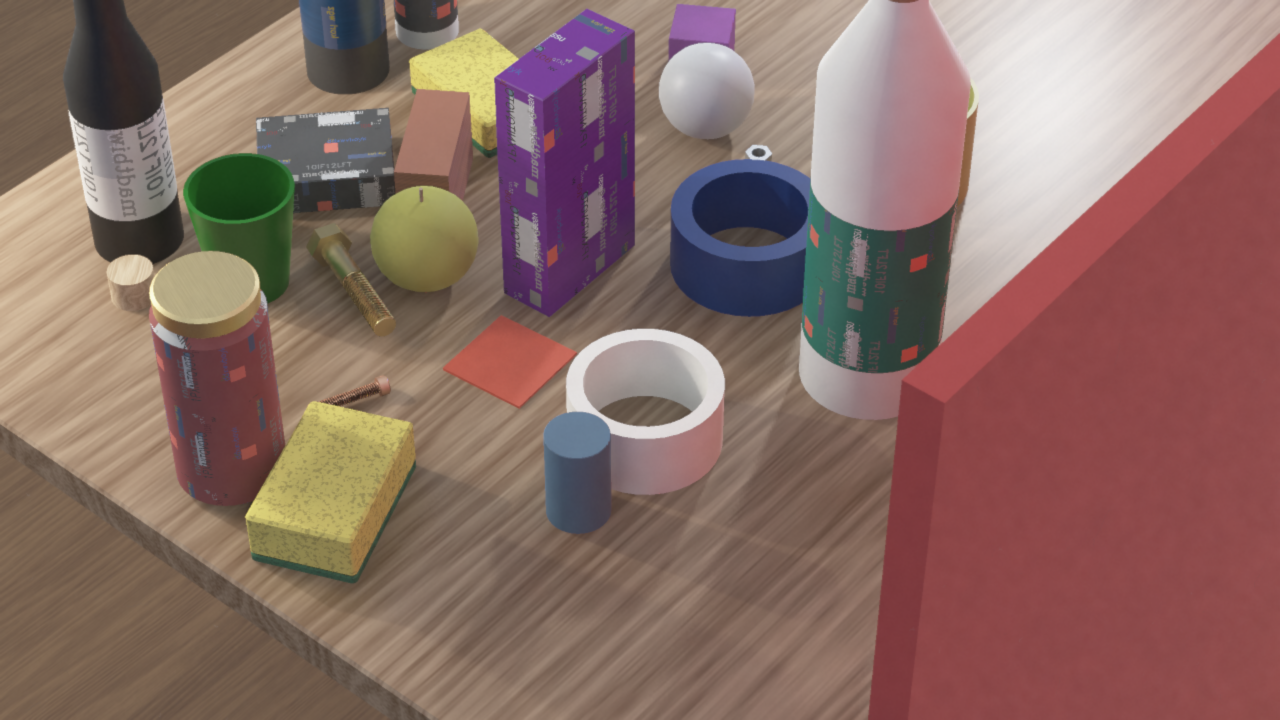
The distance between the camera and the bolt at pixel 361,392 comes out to 1.6 m.
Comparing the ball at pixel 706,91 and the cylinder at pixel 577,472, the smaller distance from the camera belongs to the cylinder.
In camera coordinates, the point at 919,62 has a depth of 1.4 m.
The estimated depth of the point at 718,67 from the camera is 1.8 m.
